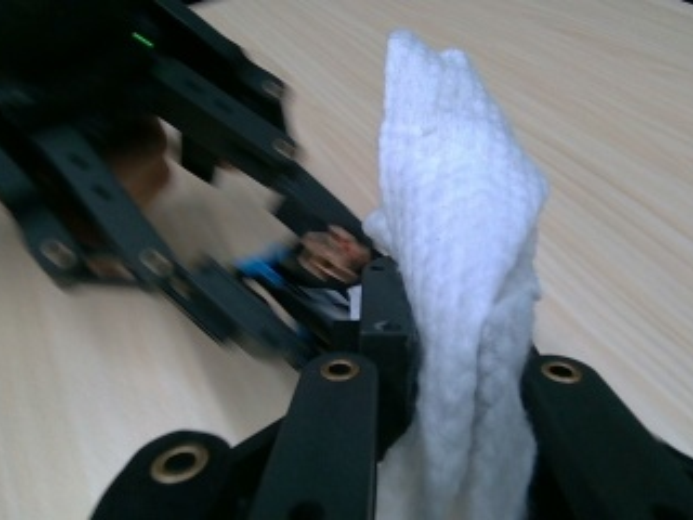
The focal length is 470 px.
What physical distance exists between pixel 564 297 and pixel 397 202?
0.128m

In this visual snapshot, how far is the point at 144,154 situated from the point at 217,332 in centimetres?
7.7

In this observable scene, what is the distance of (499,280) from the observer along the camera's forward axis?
3.05 inches

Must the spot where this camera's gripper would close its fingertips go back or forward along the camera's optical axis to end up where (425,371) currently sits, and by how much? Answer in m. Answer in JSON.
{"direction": "back", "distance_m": 0.033}

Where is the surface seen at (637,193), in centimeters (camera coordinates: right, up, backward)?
(14.1, 3.2, -21.9)

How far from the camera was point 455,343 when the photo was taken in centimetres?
7.5

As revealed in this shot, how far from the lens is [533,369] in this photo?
0.235 feet

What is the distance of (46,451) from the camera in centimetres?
17.1

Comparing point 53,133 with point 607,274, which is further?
point 607,274

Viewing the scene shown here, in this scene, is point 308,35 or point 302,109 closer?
point 302,109

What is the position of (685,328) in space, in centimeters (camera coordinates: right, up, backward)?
(13.0, -2.6, -17.2)

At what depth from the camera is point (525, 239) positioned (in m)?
0.081

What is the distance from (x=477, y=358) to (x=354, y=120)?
233 millimetres

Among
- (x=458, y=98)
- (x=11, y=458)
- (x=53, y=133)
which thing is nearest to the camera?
(x=458, y=98)

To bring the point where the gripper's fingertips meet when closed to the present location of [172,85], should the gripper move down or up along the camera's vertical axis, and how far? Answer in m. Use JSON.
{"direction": "up", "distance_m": 0.061}

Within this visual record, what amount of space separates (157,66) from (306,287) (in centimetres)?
8.0

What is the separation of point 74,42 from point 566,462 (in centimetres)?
14.8

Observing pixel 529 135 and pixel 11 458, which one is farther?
pixel 529 135

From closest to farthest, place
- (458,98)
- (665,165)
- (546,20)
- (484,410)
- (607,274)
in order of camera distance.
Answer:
(484,410) → (458,98) → (607,274) → (665,165) → (546,20)

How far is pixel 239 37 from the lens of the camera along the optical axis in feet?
1.217

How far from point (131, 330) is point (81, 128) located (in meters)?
0.096

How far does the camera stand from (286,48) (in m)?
0.354

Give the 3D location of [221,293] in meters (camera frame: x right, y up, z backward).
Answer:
(-0.033, -0.009, -0.129)

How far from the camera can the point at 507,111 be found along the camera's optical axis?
27.4 centimetres

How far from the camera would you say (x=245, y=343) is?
0.134 m

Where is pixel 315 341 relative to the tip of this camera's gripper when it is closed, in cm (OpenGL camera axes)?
(-2.4, -1.5, -2.8)

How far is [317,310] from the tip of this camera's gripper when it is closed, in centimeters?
3.8
